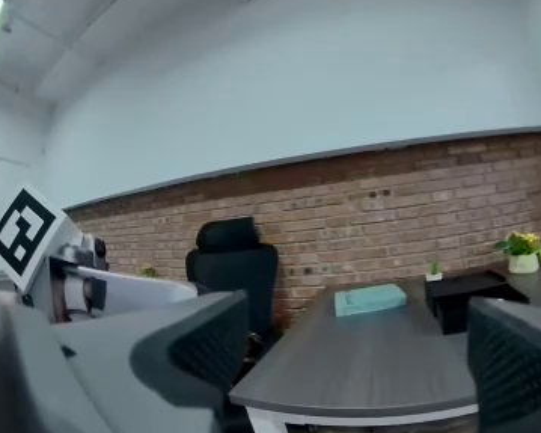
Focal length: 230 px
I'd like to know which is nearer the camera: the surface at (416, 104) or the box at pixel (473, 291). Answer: That would be the box at pixel (473, 291).
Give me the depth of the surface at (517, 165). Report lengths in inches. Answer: 27.2 inches.
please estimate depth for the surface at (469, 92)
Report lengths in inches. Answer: Approximately 28.0 inches.
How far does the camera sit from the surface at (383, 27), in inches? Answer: Approximately 35.8 inches.
